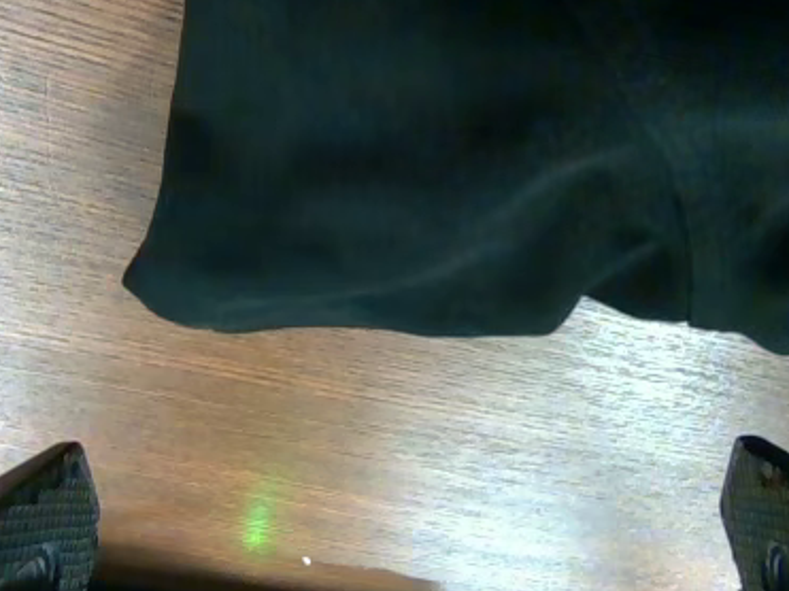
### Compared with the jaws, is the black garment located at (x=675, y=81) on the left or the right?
right

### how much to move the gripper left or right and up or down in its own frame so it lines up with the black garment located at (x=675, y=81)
right: 45 millimeters, up: 44 millimeters

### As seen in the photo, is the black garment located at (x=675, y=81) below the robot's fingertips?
no

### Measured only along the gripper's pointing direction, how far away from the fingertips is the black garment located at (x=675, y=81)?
47 millimeters

